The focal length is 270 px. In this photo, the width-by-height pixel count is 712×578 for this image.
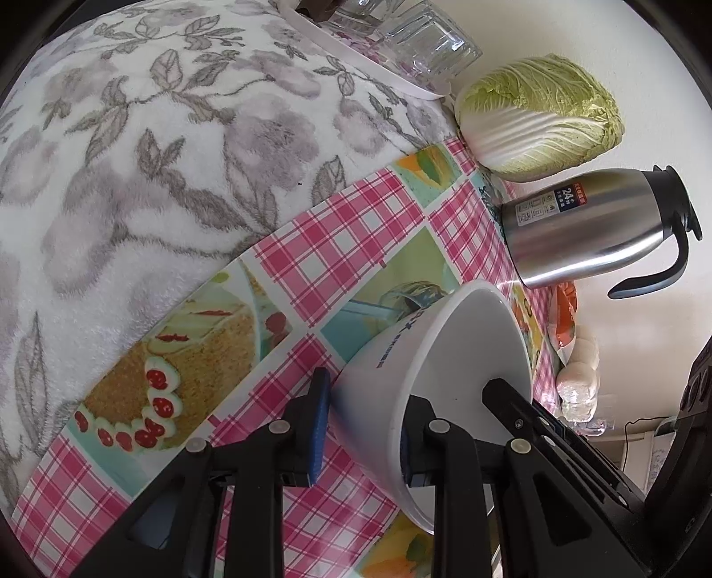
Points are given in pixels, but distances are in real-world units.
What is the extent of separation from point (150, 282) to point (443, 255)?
0.621 feet

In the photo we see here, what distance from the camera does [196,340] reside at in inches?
3.86

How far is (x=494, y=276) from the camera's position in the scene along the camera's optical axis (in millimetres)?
241

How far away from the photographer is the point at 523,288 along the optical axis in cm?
30.2

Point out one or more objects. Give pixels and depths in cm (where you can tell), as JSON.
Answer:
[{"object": "floral cloth", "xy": [134, 178]}, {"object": "plain white bowl", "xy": [467, 356], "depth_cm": 14.9}]

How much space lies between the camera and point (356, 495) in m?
0.126

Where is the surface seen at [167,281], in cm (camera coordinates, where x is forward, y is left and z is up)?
(9.4, 7.8, 1.0)

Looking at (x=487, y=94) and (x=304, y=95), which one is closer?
(x=304, y=95)

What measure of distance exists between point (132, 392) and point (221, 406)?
0.040 m

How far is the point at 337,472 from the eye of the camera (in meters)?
0.123

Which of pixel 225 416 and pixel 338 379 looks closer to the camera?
pixel 225 416

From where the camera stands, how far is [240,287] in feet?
0.369

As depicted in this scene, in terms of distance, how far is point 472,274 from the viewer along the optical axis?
0.217m

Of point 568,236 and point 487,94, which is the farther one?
point 568,236

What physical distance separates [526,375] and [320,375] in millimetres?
115

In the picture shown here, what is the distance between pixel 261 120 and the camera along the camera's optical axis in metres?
0.128

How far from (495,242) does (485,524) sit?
28.4cm

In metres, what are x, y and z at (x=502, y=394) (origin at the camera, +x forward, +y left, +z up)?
(0.132, -0.083, -0.050)
